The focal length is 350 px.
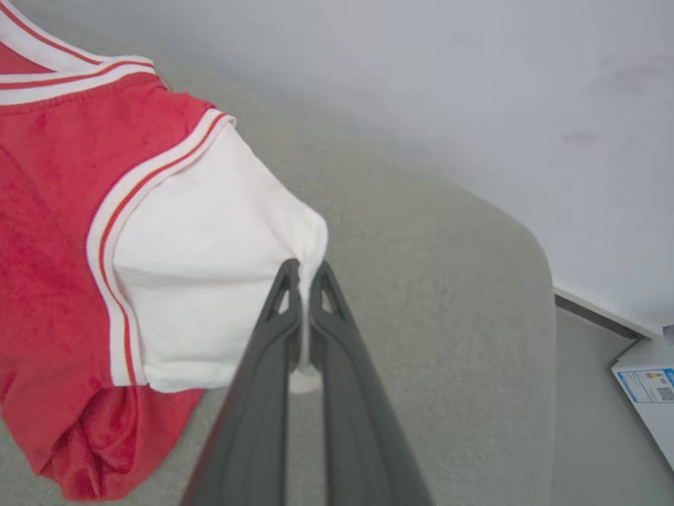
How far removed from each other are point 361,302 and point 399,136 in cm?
36.2

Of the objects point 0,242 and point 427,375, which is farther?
point 427,375

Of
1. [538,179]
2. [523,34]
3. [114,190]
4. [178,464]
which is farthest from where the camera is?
[538,179]

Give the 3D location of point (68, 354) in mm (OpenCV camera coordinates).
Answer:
(-145, 55, 169)

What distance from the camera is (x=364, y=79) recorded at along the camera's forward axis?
0.502 meters

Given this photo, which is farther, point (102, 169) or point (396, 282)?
point (396, 282)

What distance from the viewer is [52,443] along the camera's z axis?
17.1 centimetres

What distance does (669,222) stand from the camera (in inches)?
22.74

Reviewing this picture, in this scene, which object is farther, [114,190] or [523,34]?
[523,34]

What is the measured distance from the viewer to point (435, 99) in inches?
19.80

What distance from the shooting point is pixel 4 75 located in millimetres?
162

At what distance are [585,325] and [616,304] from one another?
8.5 cm

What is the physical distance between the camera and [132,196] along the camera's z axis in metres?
0.153

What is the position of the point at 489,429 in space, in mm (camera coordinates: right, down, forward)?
(128, 148, 300)

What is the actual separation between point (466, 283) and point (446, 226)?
6.6 centimetres

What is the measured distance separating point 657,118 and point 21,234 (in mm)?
658

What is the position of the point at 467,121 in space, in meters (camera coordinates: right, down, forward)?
(0.191, -0.194, 0.519)

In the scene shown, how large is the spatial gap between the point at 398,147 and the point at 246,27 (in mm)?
297

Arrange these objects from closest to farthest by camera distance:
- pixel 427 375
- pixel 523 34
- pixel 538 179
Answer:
pixel 427 375 → pixel 523 34 → pixel 538 179

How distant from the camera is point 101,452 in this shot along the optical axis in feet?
0.614

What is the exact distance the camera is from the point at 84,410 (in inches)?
7.26

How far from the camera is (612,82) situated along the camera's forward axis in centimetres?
42.9

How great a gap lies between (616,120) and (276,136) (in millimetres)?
444
